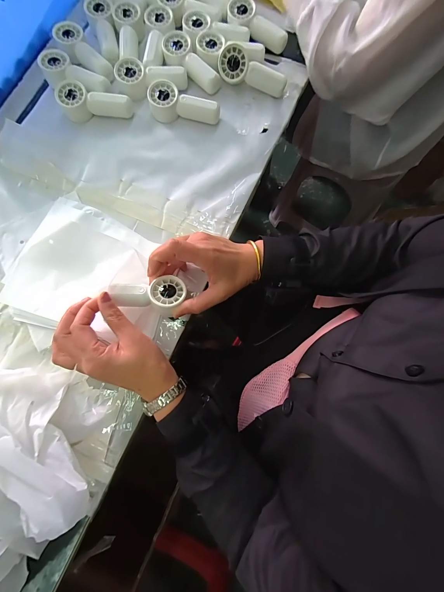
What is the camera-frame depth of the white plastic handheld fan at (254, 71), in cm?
41.7
